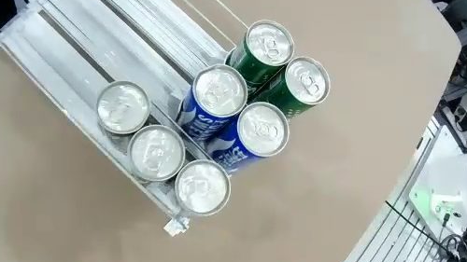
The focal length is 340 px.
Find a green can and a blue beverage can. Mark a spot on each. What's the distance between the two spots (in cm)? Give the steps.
Green can: pixel (300, 87), depth ≈ 31.3 cm
Blue beverage can: pixel (217, 96), depth ≈ 29.9 cm
Difference in the image plane ≈ 8.6 cm
Depth difference = 31.3 − 29.9 = 1.4 cm
Total distance = √(difference in the image plane² + depth difference²) = √(8.6² + 1.4²) = 8.7 cm
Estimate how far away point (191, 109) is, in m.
0.32
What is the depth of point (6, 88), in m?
0.40
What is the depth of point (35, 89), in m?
0.41
